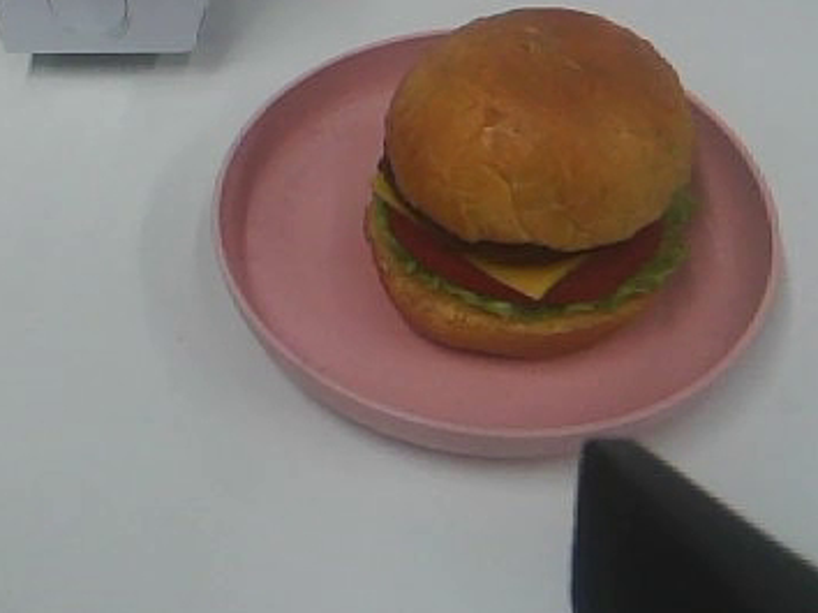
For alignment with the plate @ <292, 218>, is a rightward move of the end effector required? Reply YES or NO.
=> YES.
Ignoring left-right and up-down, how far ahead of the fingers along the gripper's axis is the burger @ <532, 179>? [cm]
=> 24.9
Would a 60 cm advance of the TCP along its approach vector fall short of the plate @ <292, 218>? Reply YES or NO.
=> NO.
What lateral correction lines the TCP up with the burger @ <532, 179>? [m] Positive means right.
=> 0.096
